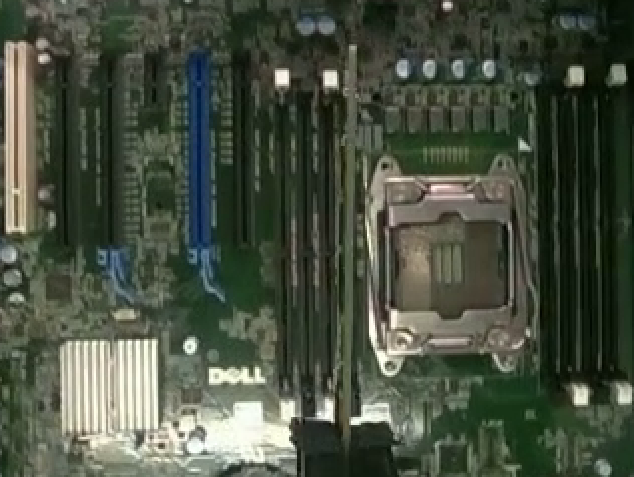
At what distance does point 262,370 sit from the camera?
1.236 feet

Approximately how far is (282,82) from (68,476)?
20.8cm

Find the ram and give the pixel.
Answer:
(349, 246)

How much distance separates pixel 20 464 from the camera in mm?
374

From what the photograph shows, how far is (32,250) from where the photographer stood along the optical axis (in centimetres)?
36.5

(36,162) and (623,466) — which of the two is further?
(623,466)

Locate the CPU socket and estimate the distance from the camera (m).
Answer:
(445, 268), 0.376 m

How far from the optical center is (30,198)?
0.354 m

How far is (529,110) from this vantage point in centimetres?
37.5

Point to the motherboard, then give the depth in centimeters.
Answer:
(148,268), 36.9 centimeters

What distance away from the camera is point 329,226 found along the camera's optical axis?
372 mm

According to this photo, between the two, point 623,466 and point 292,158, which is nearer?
point 292,158

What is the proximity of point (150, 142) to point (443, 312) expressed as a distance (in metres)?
0.159

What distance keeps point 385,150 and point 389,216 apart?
0.103 feet

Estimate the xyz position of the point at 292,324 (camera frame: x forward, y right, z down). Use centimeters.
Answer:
(37.5, -1.2, 3.9)

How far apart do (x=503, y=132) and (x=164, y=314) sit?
182 millimetres

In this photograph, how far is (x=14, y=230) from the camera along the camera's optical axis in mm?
350

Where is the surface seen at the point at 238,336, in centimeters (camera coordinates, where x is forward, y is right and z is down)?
(37.5, -3.7, 4.5)

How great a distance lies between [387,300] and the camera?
14.72 inches
